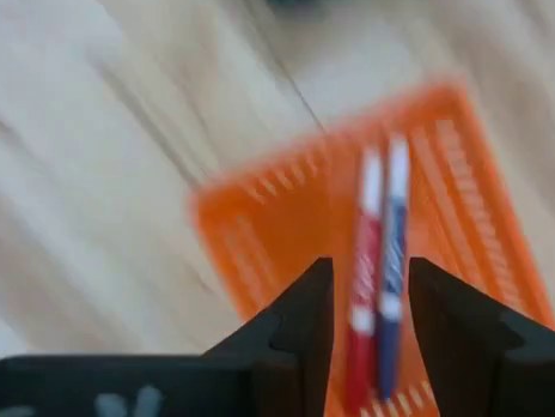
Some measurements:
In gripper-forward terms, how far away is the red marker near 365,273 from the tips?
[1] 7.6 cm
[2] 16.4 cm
[1]
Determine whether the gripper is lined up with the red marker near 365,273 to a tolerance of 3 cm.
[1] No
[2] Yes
[1]
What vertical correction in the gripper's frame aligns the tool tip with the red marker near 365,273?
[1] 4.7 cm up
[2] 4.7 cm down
[2]
